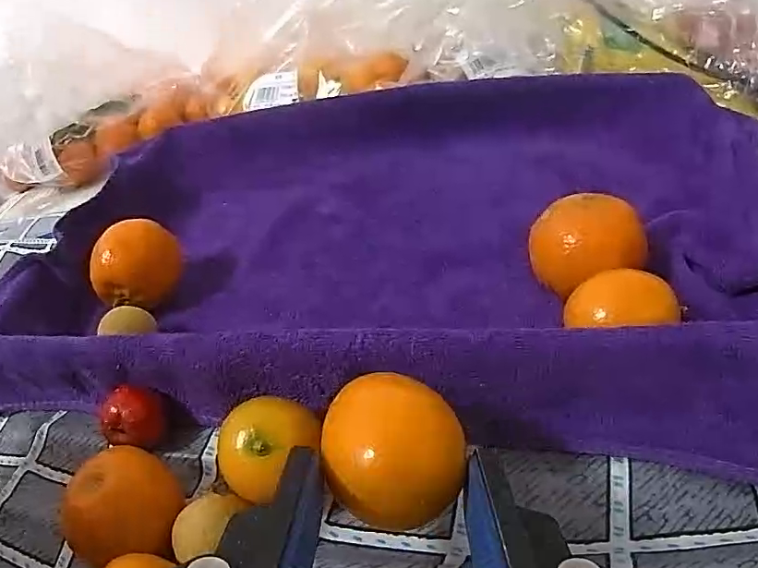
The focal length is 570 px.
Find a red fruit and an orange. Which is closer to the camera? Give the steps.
Red fruit: pixel (133, 418), depth ≈ 17.4 cm
Orange: pixel (390, 435), depth ≈ 11.4 cm
Compare the depths: 11.4 < 17.4
Closer to the camera: orange
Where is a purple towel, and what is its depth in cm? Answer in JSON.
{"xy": [354, 235], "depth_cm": 25.7}
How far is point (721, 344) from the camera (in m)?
0.13
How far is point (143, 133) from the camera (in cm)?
42.4
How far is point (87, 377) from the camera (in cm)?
19.0
